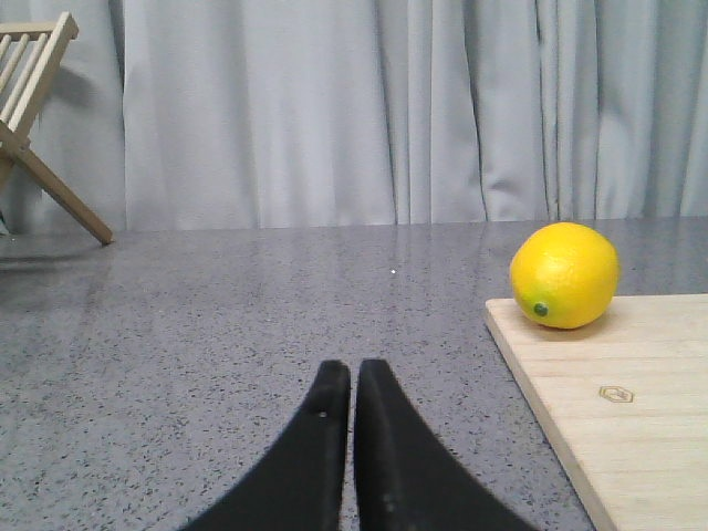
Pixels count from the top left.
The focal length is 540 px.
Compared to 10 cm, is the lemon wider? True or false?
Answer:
false
